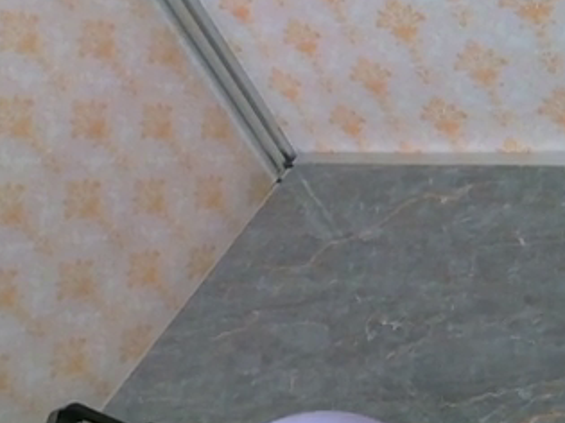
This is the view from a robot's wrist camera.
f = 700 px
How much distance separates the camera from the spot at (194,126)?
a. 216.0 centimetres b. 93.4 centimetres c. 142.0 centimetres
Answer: b.
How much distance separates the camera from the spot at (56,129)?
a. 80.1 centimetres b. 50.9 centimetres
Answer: a.
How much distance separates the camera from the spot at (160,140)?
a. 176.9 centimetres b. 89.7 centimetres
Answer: b.
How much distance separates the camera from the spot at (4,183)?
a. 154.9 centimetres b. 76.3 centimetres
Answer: b.
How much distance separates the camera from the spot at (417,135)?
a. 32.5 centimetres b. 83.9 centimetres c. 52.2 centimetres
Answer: b.
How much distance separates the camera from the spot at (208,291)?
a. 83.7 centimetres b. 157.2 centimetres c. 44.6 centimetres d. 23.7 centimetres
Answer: a.
